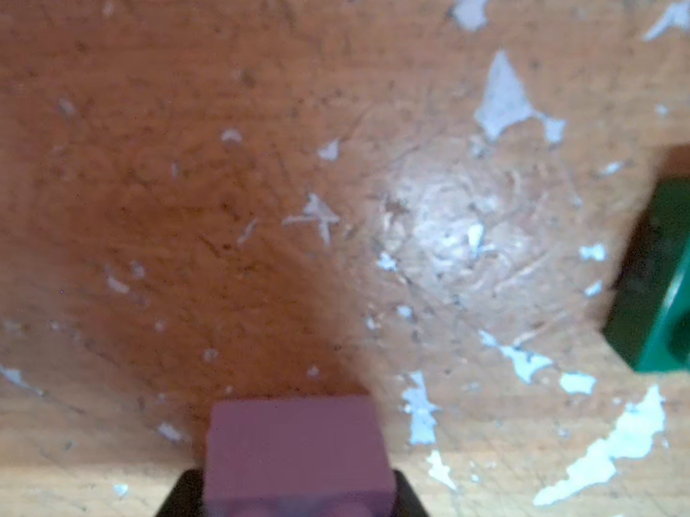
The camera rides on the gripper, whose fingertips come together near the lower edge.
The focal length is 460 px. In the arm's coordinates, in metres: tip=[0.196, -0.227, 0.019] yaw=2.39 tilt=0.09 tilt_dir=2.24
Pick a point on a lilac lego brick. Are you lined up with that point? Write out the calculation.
Lilac lego brick: pixel (299, 493)
Going straight down, the gripper lands at: (286, 490)
Error right in the picture ≈ 0.001 m
Error up in the picture ≈ 0.020 m
Picture right, in the arm's axes = (cos(yaw), sin(yaw)) = (cos(2.39), sin(2.39)) = (-0.731, 0.683)
Picture up, in the arm's axes = (-sin(yaw), cos(yaw)) = (-0.683, -0.731)
Move = error right × picture right + error up × picture up = 0.001 × (-0.731, 0.683) + 0.020 × (-0.683, -0.731) = (-0.014, -0.014) m
New position = tip + move = (0.196, -0.227) + (-0.014, -0.014) = (0.182, -0.241) m
Length of the move = √((-0.014)² + (-0.014)²) = 0.01980 m
Lined up (within 0.02 m)? 0.01980 < 0.02, so yes
